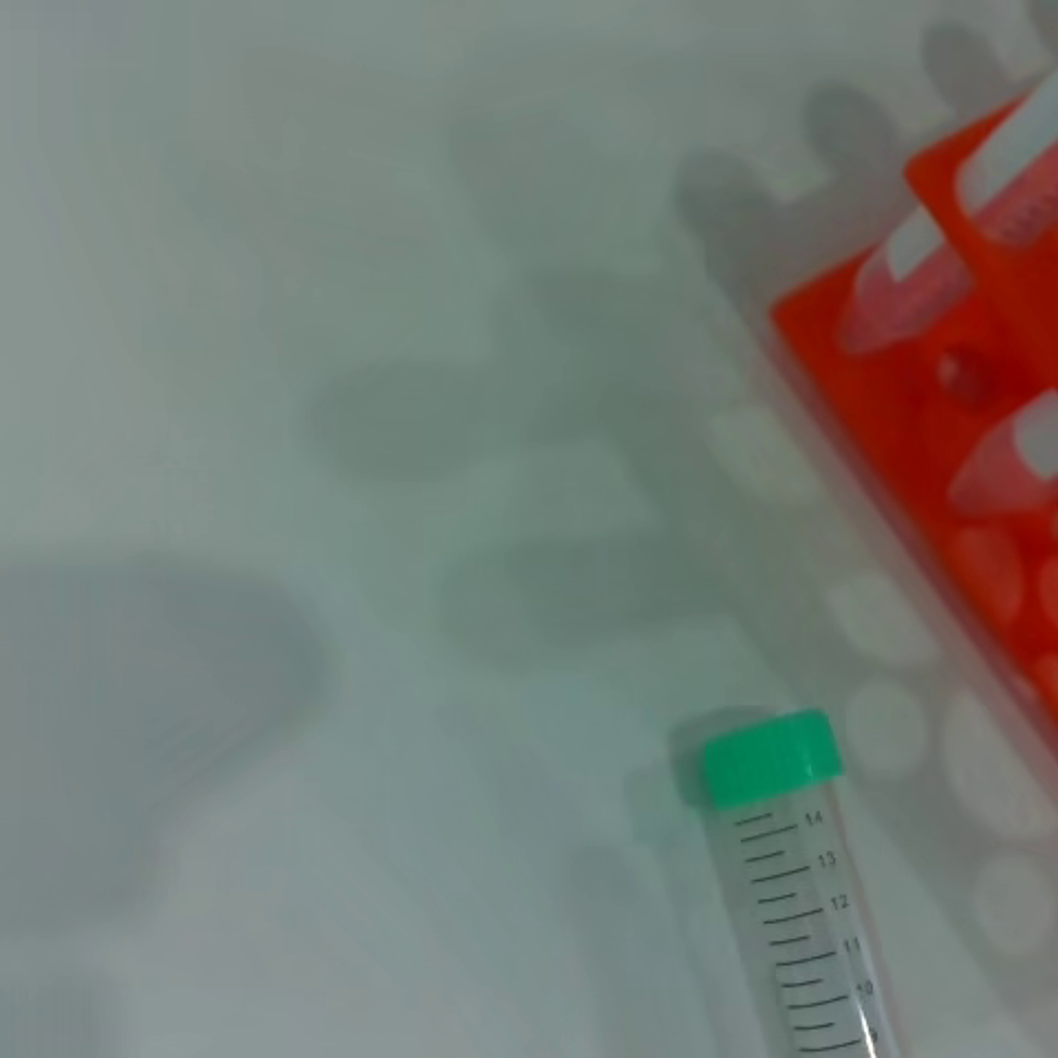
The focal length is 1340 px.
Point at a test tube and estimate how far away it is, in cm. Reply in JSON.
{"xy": [776, 827], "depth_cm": 20.5}
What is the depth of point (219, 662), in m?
0.185
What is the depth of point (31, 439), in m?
0.185
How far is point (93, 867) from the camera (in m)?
0.171
